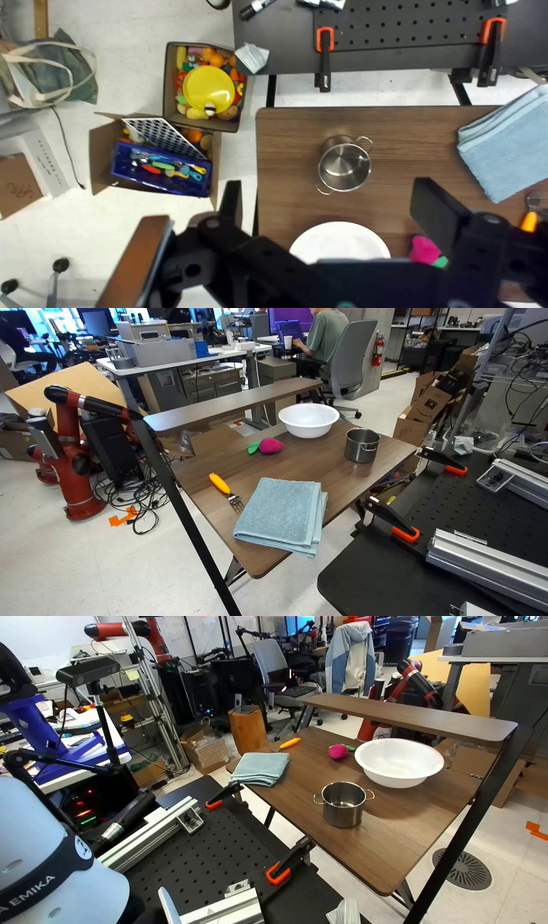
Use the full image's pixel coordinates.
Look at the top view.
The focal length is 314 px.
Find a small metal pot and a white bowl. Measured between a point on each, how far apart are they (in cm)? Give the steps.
Small metal pot: pixel (345, 167), depth ≈ 65.3 cm
White bowl: pixel (340, 239), depth ≈ 68.6 cm
Gap across the image ≈ 15.9 cm
Depth gap = 68.6 - 65.3 = 3.3 cm
Distance = sqrt(gap across the image^2 + depth gap^2) = sqrt(15.9^2 + 3.3^2) = 16.2 cm
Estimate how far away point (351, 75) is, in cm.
137.6
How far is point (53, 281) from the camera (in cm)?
195.4
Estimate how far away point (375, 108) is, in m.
0.627
